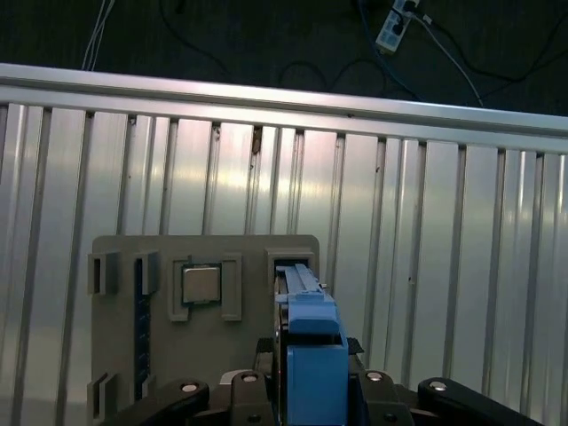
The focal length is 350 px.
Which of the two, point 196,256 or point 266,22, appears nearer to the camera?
point 196,256

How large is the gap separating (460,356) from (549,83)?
1.323 m

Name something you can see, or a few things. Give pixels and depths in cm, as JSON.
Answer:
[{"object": "dark floor", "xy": [222, 35], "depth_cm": 119.0}, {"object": "white power strip", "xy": [390, 31], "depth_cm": 117.5}]

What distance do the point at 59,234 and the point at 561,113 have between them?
154.1 cm

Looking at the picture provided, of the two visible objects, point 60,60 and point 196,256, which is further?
point 60,60

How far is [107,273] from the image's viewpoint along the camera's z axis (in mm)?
303

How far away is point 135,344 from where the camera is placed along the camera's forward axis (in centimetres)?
30.2

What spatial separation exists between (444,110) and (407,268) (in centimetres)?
15.8

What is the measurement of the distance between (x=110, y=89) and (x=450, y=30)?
4.161 feet

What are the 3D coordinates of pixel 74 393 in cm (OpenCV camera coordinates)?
(-19.2, 16.3, 32.2)

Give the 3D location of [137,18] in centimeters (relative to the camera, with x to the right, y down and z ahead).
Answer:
(-49.8, -68.5, 119.0)

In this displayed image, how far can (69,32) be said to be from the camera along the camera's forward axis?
1189 millimetres

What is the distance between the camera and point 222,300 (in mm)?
314

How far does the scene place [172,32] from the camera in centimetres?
118.9

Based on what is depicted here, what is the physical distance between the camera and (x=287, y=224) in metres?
0.334

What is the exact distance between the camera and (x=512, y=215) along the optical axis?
1.121ft

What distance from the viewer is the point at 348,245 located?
33.6 centimetres
